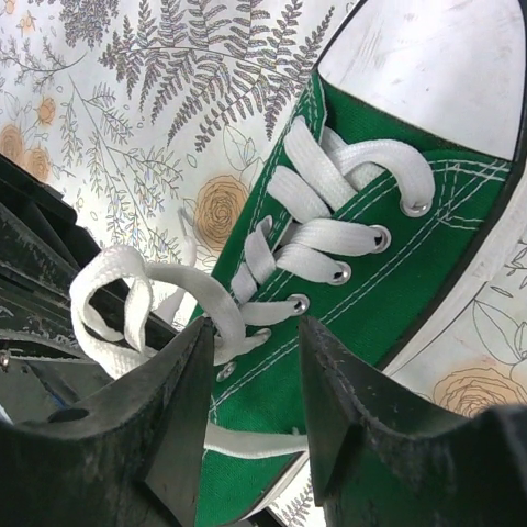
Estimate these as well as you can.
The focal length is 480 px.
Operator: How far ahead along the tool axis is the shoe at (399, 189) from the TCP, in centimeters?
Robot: ~3.2 cm
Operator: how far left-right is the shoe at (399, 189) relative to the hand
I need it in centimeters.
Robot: Right: 4.5 cm
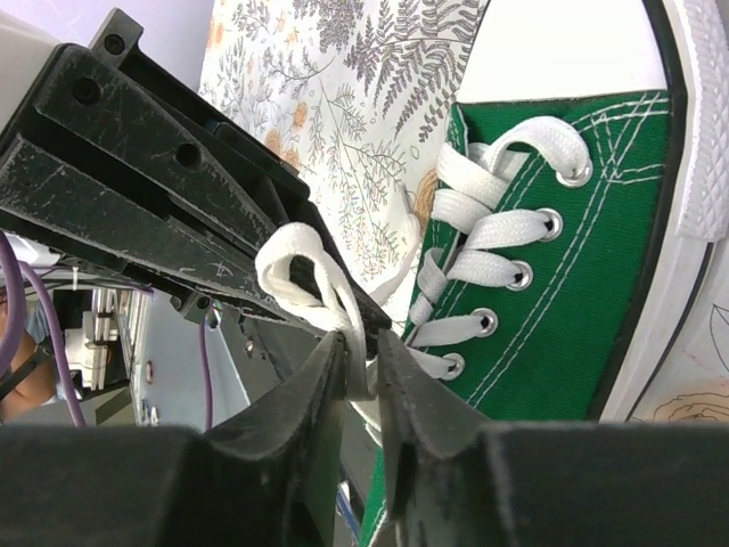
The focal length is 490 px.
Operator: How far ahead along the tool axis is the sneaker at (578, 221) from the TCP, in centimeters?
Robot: ~2.1 cm
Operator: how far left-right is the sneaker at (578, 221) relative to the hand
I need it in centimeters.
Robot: Right: 6.2 cm
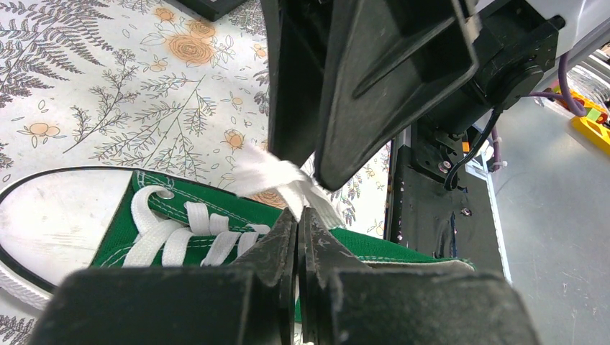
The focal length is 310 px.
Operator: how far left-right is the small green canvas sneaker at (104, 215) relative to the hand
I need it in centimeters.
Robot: Left: 10.0 cm
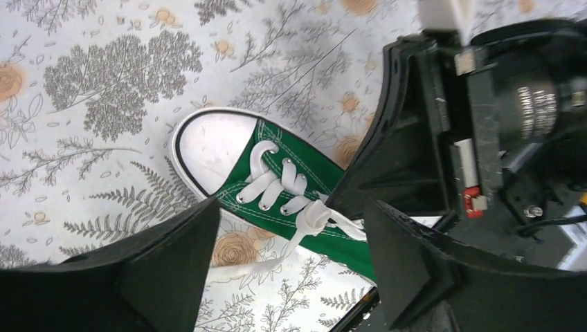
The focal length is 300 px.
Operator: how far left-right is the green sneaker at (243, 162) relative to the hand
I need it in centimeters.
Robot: Left: 3.8 cm
